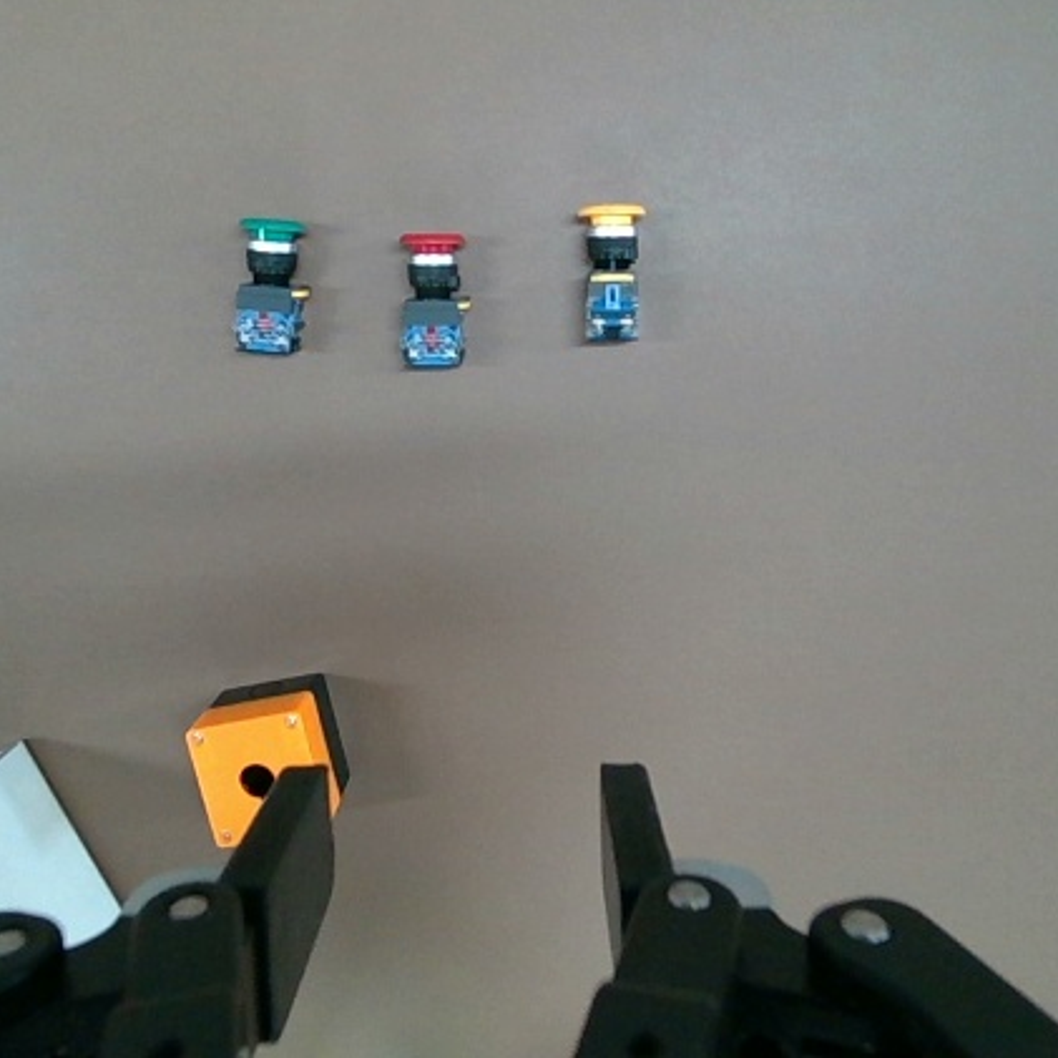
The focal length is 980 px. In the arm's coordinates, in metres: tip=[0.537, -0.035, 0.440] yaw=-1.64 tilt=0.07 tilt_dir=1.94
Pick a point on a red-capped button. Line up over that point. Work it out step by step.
Red-capped button: pixel (423, 242)
Where the gripper would land: (547, 449)
Gap right in the picture ≈ -0.069 m
Gap up in the picture ≈ 0.126 m
Picture right, in the arm's axes = (cos(yaw), sin(yaw)) = (cos(-1.64), sin(-1.64)) = (-0.069, -0.998)
Picture up, in the arm's axes = (-sin(yaw), cos(yaw)) = (0.998, -0.069)
Move = gap right × picture right + gap up × picture up = -0.069 × (-0.069, -0.998) + 0.126 × (0.998, -0.069) = (0.131, 0.060) m
Goal = tip + move = (0.537, -0.035) + (0.131, 0.060) = (0.668, 0.025) m
Length of the move = √(0.131² + 0.060²) = 0.144 m
Lined up to begin with (within 0.02 m)? 0.144 ≥ 0.02, so no
